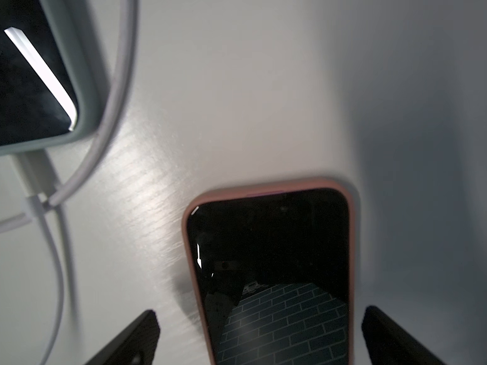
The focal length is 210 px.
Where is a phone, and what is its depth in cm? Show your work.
Location: (269, 237)
Opposite edges: (192, 278), (353, 277)
Apparent size = √((353 − 192)² + (278 − 277)²) = 161 px
Actual size ≈ 7.7 cm
Depth = focal length × actual size / apparent size = 210 × 7.7 / 161 = 10.0 cm
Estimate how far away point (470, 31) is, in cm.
8.6
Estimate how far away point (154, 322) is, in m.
0.09
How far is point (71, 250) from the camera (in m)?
0.10
